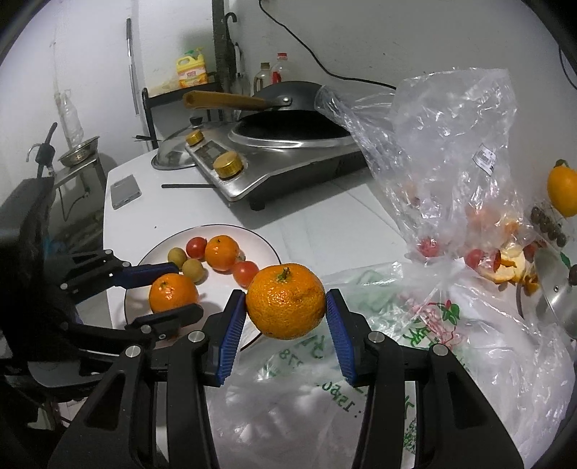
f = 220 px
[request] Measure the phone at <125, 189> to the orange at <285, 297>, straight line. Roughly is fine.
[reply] 0.54 metres
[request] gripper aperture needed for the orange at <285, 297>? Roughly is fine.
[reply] 0.04 metres
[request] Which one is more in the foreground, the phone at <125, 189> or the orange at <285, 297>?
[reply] the orange
